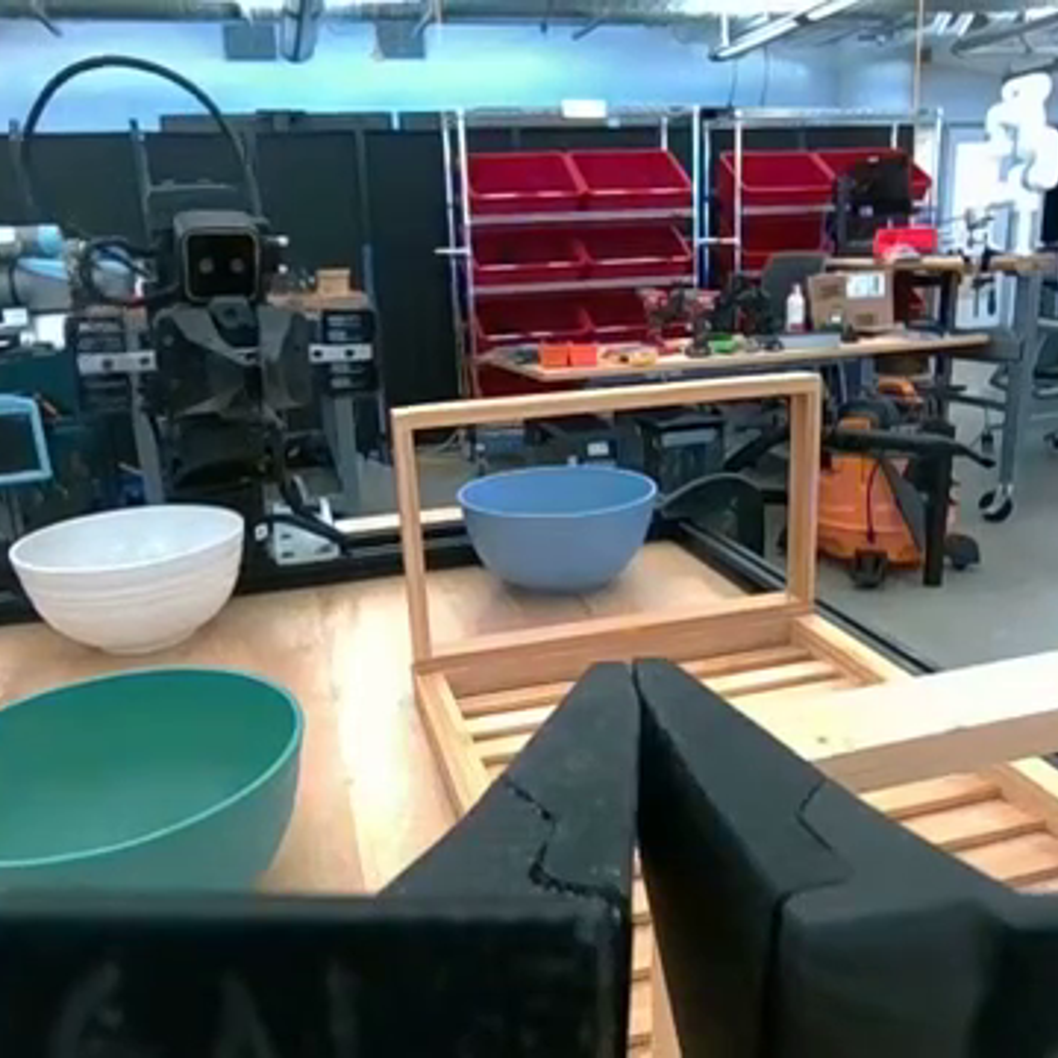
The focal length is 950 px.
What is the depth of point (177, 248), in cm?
57.5
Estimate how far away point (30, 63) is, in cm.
463.8
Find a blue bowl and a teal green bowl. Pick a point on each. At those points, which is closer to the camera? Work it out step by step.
Blue bowl: at (562, 539), depth ~ 66.7 cm
Teal green bowl: at (110, 789), depth ~ 42.4 cm
Comparison: 42.4 < 66.7
Closer to the camera: teal green bowl
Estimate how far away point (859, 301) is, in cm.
355.5
